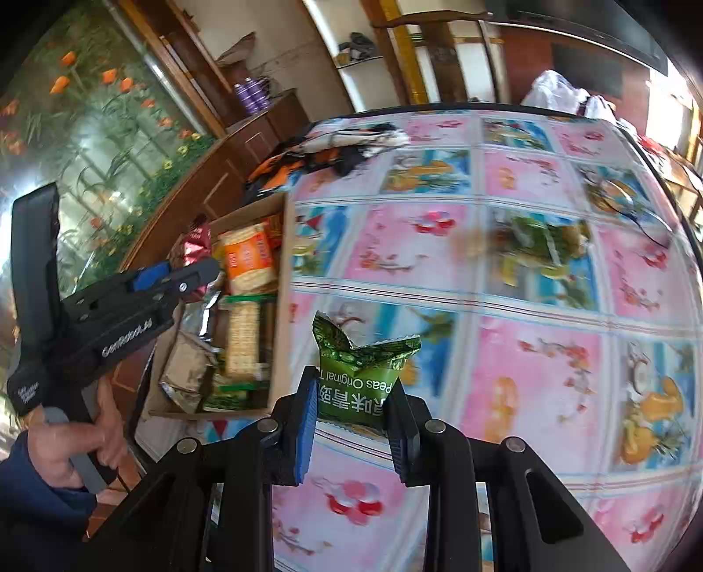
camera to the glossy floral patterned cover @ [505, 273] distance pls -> The z-distance from the camera to the glossy floral patterned cover @ [505, 273] is 0.230 meters.
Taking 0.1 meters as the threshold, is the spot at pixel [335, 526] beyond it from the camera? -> yes
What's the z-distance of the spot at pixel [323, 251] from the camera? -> Looking through the camera, the spot at pixel [323, 251] is about 0.331 meters away.
